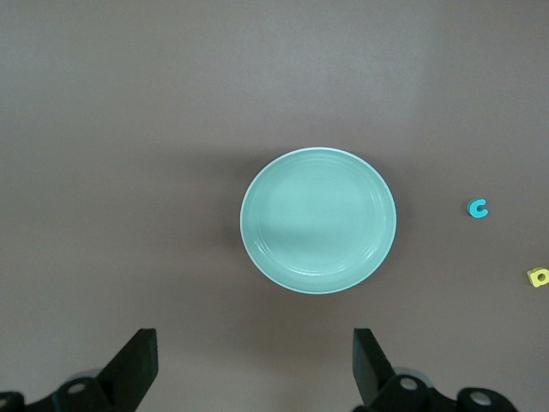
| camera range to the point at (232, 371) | 20.9 inches |
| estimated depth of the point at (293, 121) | 16.3 inches |
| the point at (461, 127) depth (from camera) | 15.9 inches |
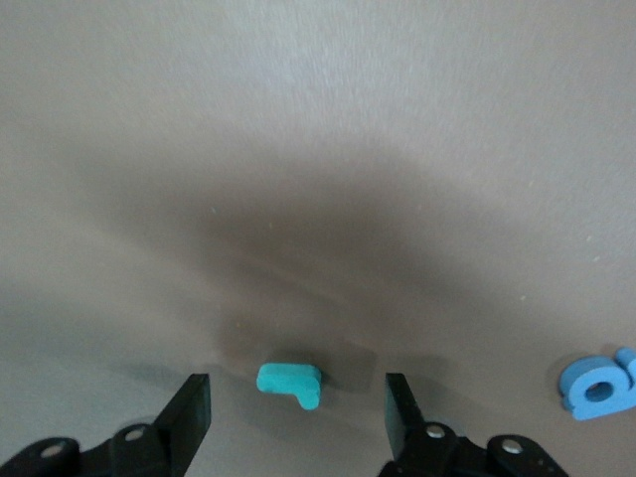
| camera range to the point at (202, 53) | 4.9 inches |
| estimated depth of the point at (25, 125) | 5.2 inches |
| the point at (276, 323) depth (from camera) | 6.1 inches |
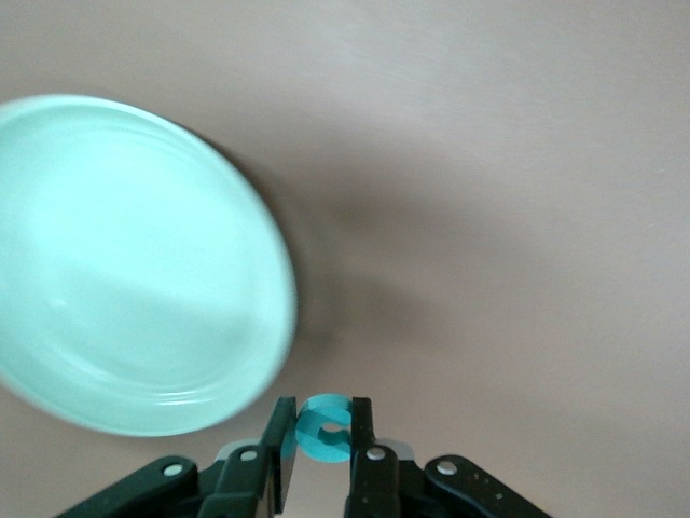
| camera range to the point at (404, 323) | 10.0 inches |
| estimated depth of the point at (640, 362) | 10.0 inches |
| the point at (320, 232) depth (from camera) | 9.4 inches |
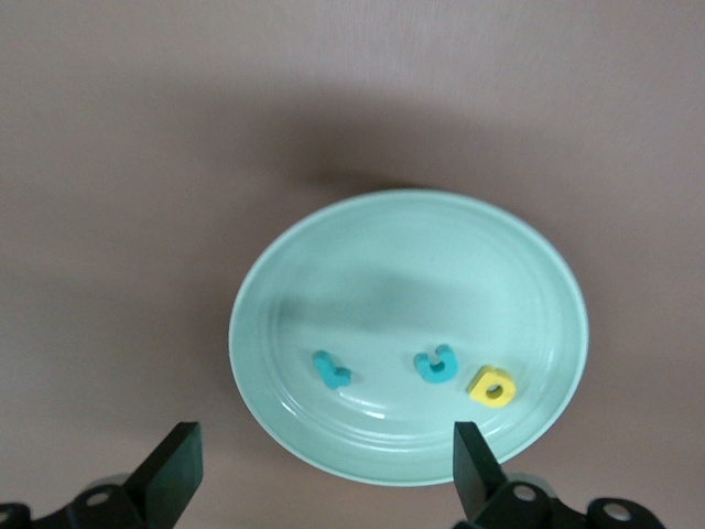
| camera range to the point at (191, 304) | 10.2 inches |
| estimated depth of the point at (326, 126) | 8.4 inches |
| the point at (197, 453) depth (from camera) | 5.8 inches |
